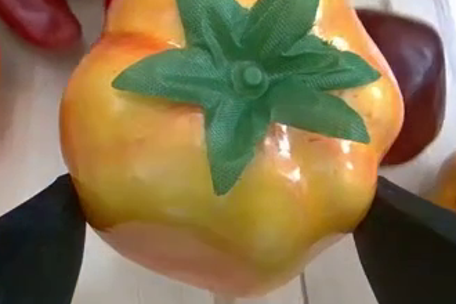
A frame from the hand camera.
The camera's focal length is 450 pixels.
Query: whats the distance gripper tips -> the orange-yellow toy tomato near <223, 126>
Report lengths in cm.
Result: 3.5
